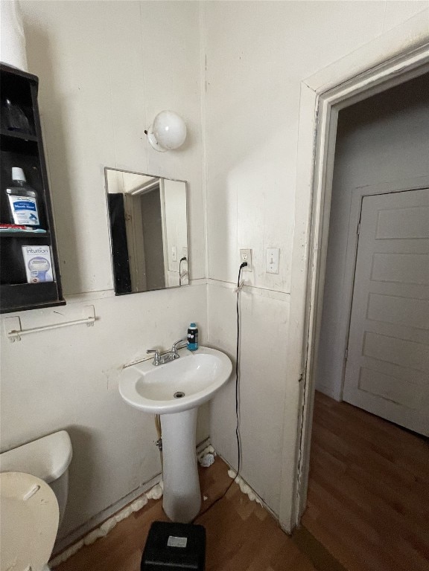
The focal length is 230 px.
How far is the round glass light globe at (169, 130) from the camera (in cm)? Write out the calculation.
Opposite edges: (169, 111), (169, 150)
Actual size ≈ 18.2 cm
Size in the image = 150 - 111 = 39 px
Depth = focal length · actual size / size in the image = 230 · 18.2 / 39 = 107.3 cm
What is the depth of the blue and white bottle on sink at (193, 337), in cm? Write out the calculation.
Opposite edges: (192, 323), (192, 351)
Actual size ≈ 17.2 cm
Size in the image = 351 - 323 = 28 px
Depth = focal length · actual size / size in the image = 230 · 17.2 / 28 = 141.3 cm
